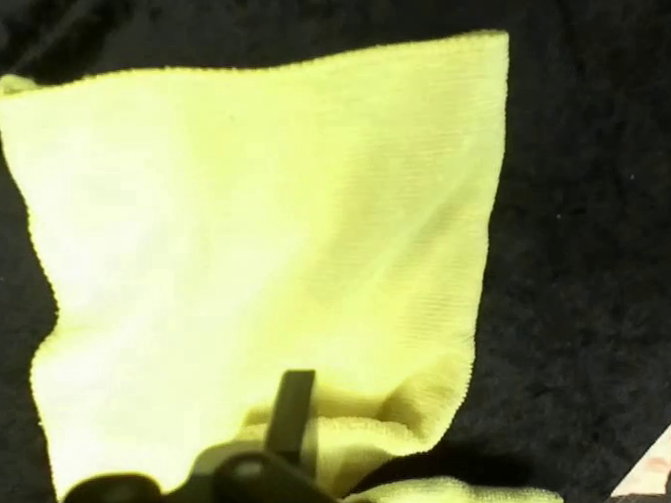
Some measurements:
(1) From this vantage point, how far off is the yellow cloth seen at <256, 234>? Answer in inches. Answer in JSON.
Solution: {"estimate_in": 8.6}
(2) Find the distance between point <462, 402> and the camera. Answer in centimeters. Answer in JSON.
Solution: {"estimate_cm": 26.1}
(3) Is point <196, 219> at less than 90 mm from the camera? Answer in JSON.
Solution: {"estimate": false}
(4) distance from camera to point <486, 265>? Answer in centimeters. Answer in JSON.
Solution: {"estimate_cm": 23.9}
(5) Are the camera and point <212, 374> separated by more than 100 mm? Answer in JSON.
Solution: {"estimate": true}
